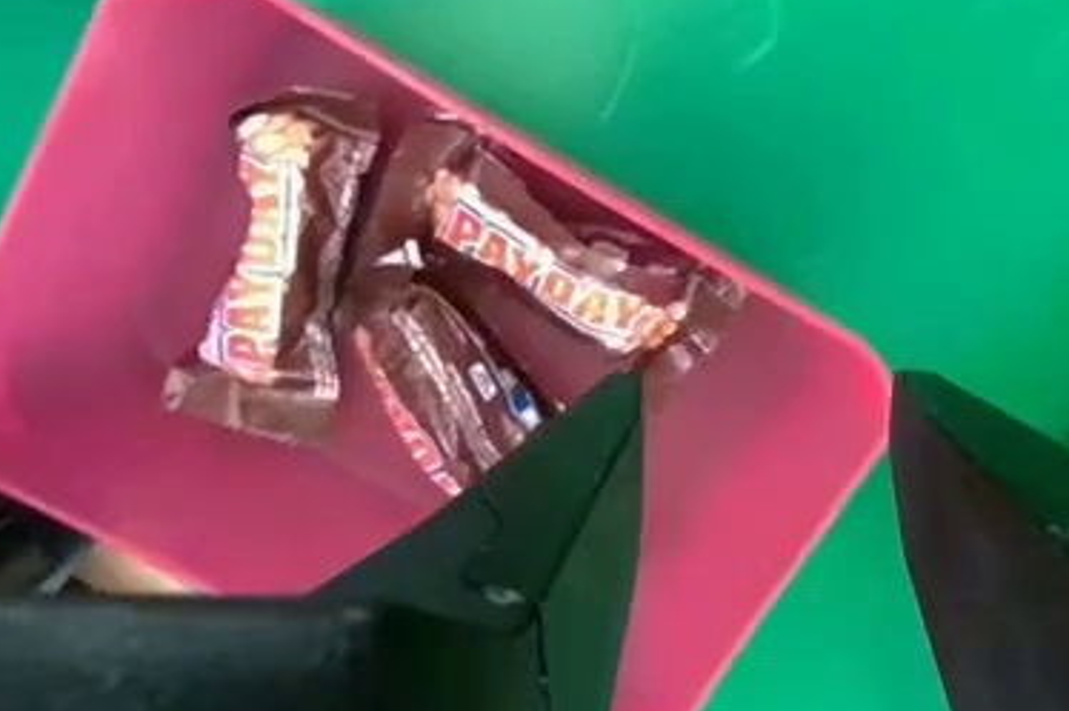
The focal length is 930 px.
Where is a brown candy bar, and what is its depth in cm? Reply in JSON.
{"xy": [255, 381], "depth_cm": 24.3}
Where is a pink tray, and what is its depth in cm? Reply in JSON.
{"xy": [250, 515], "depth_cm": 24.9}
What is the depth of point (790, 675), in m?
0.293
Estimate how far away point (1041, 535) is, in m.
0.067
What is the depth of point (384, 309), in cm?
24.4
